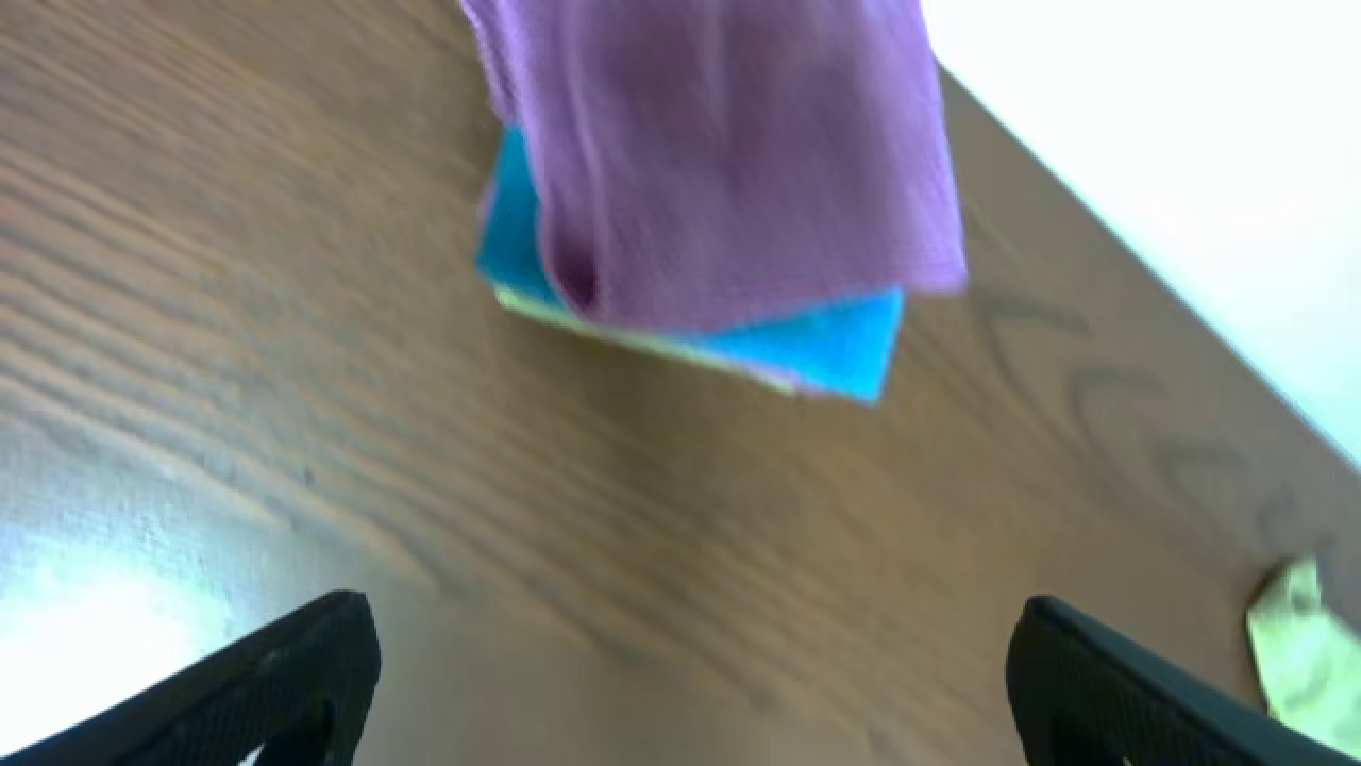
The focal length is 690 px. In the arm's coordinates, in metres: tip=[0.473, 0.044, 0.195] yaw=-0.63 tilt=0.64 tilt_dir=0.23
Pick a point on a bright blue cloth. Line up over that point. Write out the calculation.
Bright blue cloth: pixel (824, 347)
Where the gripper would land: (460, 470)
Offset right in the image ≈ 0.117 m
Offset up in the image ≈ 0.050 m
Image right, in the arm's axes = (cos(yaw), sin(yaw)) = (cos(-0.63), sin(-0.63)) = (0.808, -0.589)
Image up, in the arm's axes = (-sin(yaw), cos(yaw)) = (0.589, 0.808)
Move = offset right · image right + offset up · image up = 0.117 · (0.808, -0.589) + 0.050 · (0.589, 0.808) = (0.124, -0.029) m
New position = tip + move = (0.473, 0.044) + (0.124, -0.029) = (0.597, 0.015) m
Length of the move = √(0.124² + (-0.029)²) = 0.127 m
Lined up before moving (within 0.02 m)? 0.127 ≥ 0.02, so no
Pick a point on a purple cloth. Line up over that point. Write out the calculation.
Purple cloth: pixel (730, 120)
Where the gripper would land: (460, 470)
Offset right in the image ≈ 0.064 m
Offset up in the image ≈ 0.117 m
Image right, in the arm's axes = (cos(yaw), sin(yaw)) = (cos(-0.63), sin(-0.63)) = (0.808, -0.589)
Image up, in the arm's axes = (-sin(yaw), cos(yaw)) = (0.589, 0.808)
Move = offset right · image right + offset up · image up = 0.064 · (0.808, -0.589) + 0.117 · (0.589, 0.808) = (0.121, 0.057) m
New position = tip + move = (0.473, 0.044) + (0.121, 0.057) = (0.594, 0.101) m
Length of the move = √(0.121² + 0.057²) = 0.134 m
Lined up before moving (within 0.02 m)? 0.134 ≥ 0.02, so no
